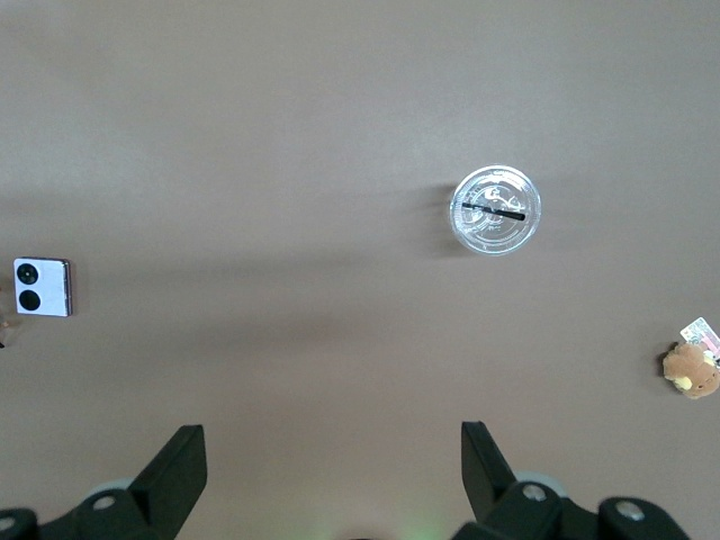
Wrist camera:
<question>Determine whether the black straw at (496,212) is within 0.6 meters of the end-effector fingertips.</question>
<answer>yep</answer>
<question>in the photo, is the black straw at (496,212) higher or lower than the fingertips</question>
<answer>higher</answer>
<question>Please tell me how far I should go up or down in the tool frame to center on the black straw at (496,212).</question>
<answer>0.088 meters up</answer>
